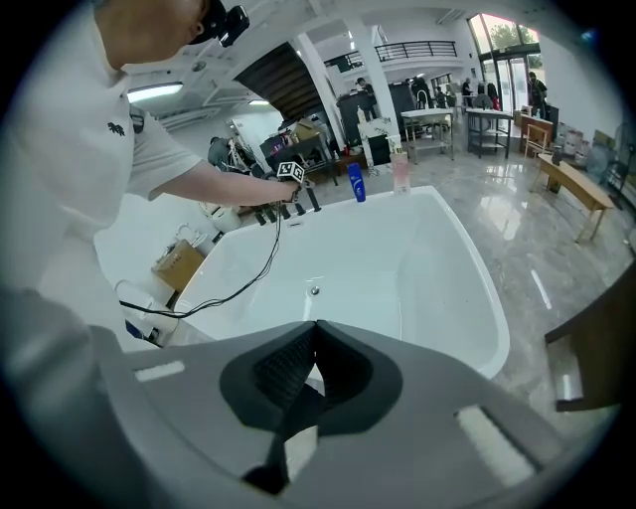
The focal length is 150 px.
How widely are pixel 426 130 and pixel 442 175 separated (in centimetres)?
140.5

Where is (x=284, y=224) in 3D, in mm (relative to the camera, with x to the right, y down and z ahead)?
(-207, -155, 890)

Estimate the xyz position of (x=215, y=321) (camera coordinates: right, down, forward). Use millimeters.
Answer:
(-705, 490, 844)

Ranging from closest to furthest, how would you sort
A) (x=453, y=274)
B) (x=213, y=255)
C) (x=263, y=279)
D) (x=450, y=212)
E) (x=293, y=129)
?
1. (x=453, y=274)
2. (x=450, y=212)
3. (x=213, y=255)
4. (x=263, y=279)
5. (x=293, y=129)

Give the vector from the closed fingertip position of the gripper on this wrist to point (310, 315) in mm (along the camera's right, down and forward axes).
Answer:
(-47, 377, 820)

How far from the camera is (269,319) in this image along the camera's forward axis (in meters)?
1.000

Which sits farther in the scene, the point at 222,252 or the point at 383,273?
the point at 222,252

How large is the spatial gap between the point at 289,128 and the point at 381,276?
12.412ft

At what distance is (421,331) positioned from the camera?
532 mm

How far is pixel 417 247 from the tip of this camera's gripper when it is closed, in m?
0.716

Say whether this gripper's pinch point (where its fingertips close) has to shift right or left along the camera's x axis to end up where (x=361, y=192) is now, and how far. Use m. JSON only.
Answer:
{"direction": "right", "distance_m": 0.206}

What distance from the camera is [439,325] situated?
41.5 centimetres

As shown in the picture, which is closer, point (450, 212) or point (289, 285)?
point (450, 212)

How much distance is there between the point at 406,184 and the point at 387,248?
0.351 metres

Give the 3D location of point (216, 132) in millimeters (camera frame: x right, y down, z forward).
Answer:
(-2681, -3056, 2859)

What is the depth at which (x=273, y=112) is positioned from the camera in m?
4.930

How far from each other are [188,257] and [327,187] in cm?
250.5

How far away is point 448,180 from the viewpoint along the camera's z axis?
1464 millimetres

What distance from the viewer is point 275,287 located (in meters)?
1.179

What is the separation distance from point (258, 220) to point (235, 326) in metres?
0.804

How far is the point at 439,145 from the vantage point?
5.637 feet

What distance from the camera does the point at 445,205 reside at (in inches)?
18.85

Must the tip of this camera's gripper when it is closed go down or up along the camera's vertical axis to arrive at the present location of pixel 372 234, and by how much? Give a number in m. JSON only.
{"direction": "up", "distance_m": 0.136}

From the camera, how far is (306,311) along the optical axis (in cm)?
95.6

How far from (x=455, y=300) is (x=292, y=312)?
91.5 centimetres

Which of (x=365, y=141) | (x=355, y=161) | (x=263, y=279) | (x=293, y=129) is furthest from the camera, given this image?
(x=293, y=129)

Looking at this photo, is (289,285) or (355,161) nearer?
(289,285)
